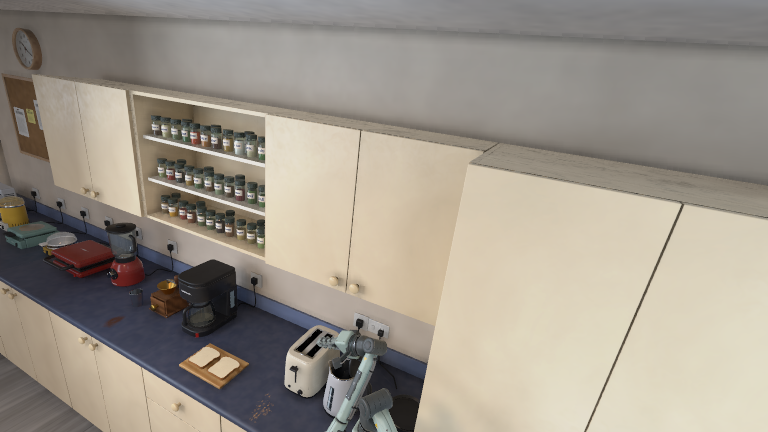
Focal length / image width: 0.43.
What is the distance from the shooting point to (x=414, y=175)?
1077 millimetres

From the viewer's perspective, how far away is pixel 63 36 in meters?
2.175

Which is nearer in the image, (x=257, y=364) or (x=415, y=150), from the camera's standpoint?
(x=415, y=150)

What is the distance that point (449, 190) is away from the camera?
104.3cm

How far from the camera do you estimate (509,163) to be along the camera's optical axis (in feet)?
2.622

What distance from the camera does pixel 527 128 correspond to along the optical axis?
121.4cm

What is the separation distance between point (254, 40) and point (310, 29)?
1.043 ft

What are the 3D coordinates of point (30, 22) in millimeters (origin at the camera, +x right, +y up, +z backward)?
(-2364, 1294, -2283)

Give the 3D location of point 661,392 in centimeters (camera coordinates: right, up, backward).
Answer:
(56.2, -35.8, -69.2)

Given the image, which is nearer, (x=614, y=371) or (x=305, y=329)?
(x=614, y=371)

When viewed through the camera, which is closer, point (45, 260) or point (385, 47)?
point (385, 47)

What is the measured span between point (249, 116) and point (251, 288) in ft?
3.295

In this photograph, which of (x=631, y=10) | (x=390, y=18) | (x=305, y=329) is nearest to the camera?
(x=631, y=10)

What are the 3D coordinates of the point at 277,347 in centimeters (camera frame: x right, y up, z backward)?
(-55.0, -67.9, -176.4)

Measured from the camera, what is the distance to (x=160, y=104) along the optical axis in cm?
168.3

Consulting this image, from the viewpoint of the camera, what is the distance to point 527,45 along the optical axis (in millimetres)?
1149

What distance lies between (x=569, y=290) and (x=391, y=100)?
39.02 inches

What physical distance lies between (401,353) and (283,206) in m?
0.941

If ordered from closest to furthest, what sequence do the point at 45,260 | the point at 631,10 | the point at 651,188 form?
the point at 651,188
the point at 631,10
the point at 45,260

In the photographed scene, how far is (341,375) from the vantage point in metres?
1.522

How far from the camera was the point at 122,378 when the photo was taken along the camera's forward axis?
1735 mm

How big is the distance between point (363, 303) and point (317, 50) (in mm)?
1198

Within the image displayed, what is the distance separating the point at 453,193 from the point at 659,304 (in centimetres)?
55.3
